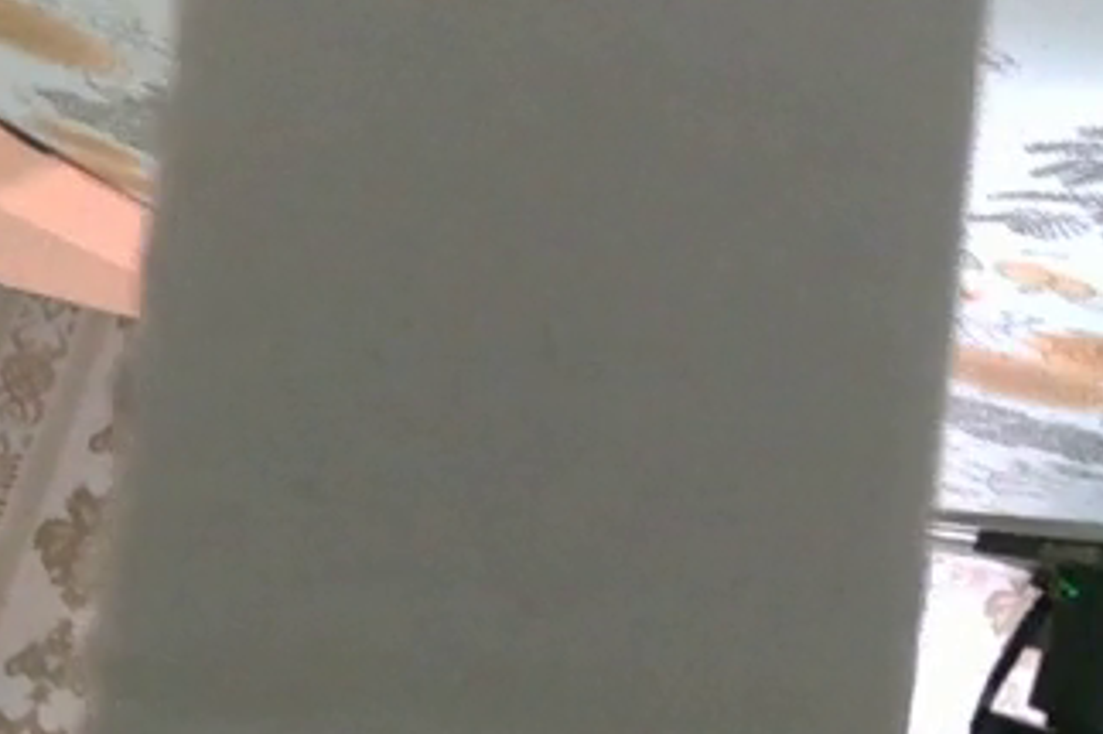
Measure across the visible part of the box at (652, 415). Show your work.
True size ≈ 3.1 cm
Edges: (139, 379), (936, 435)
Apparent size = √((936 - 139)² + (435 - 379)²) = 799 px
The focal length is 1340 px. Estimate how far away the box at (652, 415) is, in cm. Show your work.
Distance = focal length · true size / apparent size = 1340 · 3.1 / 799 = 5.2 cm
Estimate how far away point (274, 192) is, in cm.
5.1
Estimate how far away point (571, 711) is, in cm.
5.3
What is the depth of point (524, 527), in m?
0.052
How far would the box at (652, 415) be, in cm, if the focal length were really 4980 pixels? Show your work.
Distance = focal length · true size / apparent size = 4980 · 3.1 / 799 = 19.3 cm
